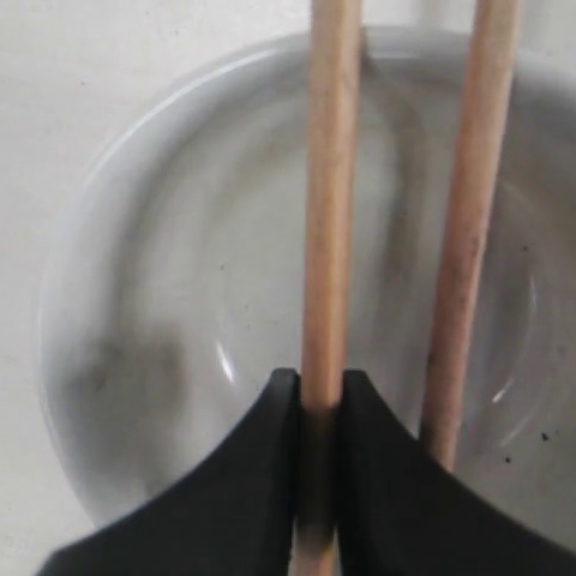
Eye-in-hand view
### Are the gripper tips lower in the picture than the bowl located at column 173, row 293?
Yes.

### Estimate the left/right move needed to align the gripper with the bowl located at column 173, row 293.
Approximately 1.3 in left.

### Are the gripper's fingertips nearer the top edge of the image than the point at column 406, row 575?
Yes.

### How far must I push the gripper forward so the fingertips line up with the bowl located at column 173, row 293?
I'd say 1.5 in.

